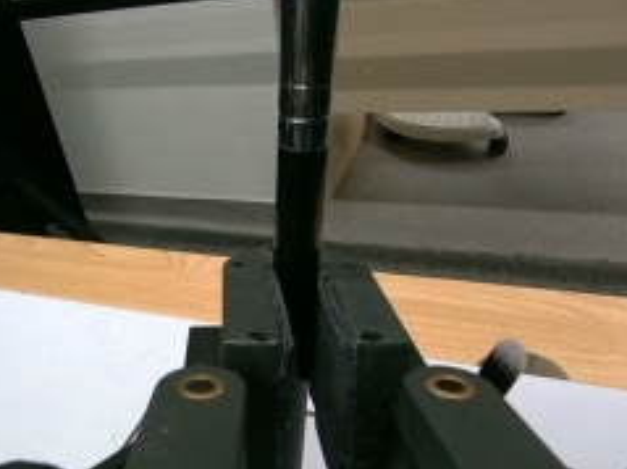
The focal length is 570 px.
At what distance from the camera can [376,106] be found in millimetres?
1410

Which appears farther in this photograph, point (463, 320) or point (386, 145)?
point (386, 145)

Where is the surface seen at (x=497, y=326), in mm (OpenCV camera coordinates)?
(111, 57, 365)

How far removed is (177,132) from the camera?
5.031ft

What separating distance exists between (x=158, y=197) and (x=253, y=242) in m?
0.351

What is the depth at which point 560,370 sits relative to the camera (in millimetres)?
330

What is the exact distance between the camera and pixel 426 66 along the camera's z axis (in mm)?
1329

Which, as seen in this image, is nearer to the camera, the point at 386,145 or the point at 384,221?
the point at 384,221

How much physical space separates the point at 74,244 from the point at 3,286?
73mm

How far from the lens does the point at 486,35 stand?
1261mm

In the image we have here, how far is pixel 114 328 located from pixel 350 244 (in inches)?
45.90

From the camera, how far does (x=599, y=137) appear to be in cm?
184.5

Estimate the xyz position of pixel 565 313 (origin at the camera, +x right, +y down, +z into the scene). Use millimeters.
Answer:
(152, 49, 368)

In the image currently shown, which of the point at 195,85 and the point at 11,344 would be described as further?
the point at 195,85

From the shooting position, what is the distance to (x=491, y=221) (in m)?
1.535

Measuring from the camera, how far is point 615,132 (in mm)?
1866

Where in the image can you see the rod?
(303, 145)

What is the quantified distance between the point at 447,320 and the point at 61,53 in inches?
57.28
